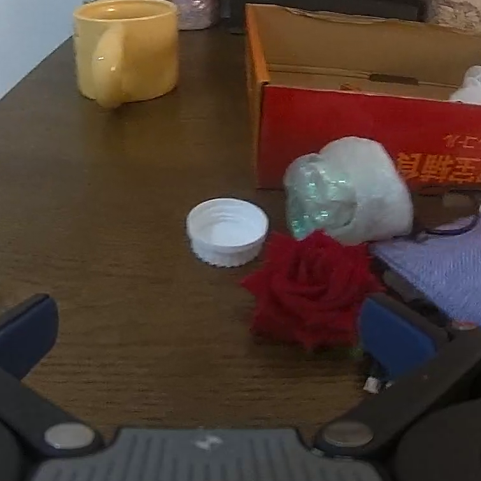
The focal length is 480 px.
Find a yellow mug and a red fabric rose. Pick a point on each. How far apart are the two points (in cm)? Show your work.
Yellow mug: pixel (127, 41), depth ≈ 38.0 cm
Red fabric rose: pixel (311, 285), depth ≈ 19.1 cm
Gap across the image ≈ 19.4 cm
Depth gap = 38.0 − 19.1 = 18.9 cm
Total distance = √(gap across the image² + depth gap²) = √(19.4² + 18.9²) = 27.1 cm
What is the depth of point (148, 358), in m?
0.194
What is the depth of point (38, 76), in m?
0.476
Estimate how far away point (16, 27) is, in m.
0.755
